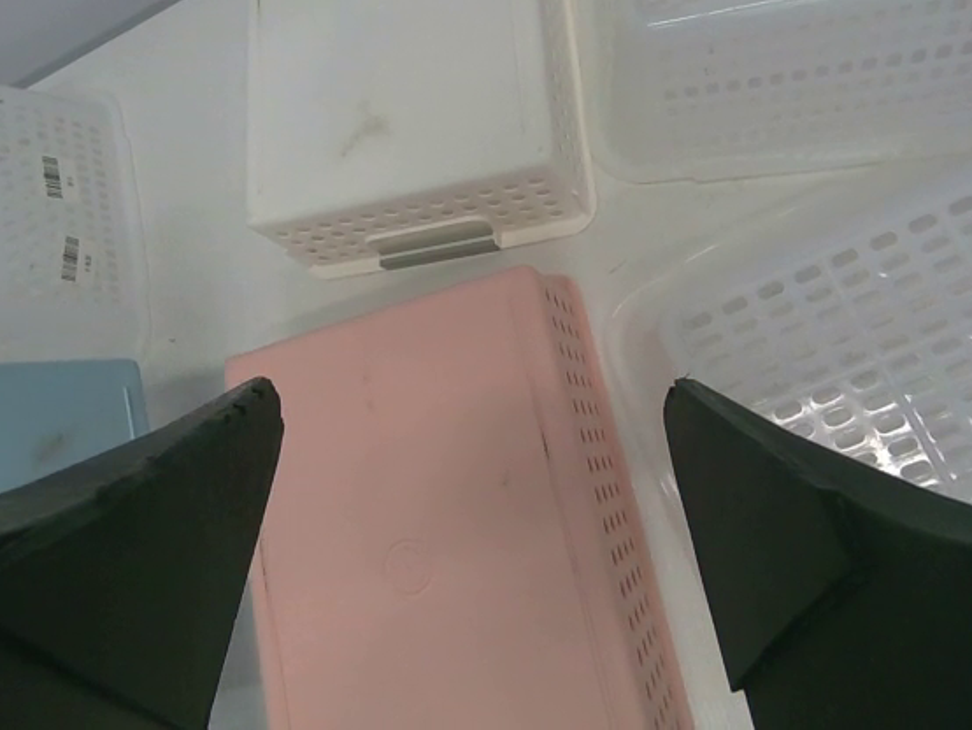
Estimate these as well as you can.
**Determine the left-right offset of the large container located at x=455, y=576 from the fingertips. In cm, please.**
1.0 cm left

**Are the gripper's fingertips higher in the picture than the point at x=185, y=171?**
no

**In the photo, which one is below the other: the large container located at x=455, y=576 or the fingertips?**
the large container located at x=455, y=576

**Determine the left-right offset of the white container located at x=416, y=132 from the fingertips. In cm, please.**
3.4 cm left

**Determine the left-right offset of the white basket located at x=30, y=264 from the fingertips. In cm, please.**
31.1 cm left

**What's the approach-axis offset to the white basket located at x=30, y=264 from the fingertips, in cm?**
24.3 cm

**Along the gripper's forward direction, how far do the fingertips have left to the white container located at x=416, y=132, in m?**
0.235 m

